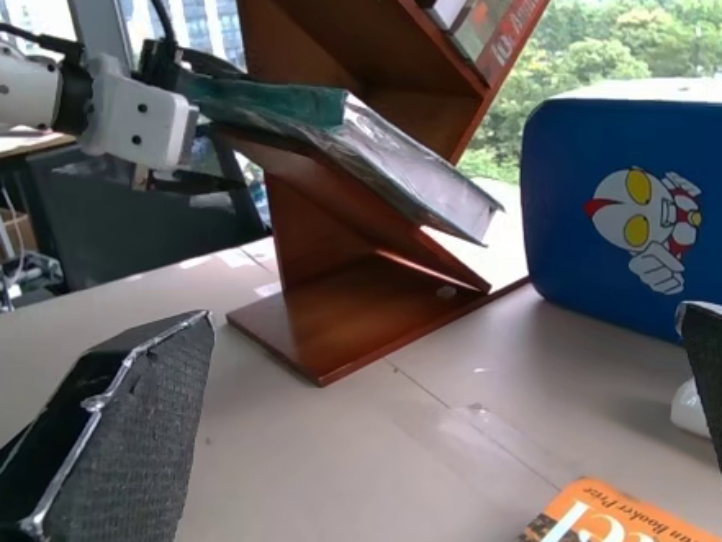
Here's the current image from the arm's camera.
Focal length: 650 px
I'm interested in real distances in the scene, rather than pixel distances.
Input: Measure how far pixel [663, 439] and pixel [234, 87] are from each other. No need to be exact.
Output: 14 inches
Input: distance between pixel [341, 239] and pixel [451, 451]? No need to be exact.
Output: 12 inches
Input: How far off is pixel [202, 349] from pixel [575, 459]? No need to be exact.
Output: 13 inches
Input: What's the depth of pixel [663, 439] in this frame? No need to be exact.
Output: 15 inches
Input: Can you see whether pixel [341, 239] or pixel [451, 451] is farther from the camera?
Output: pixel [341, 239]
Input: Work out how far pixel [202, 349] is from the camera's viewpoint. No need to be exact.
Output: 4 inches
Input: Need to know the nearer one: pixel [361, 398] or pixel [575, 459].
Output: pixel [575, 459]
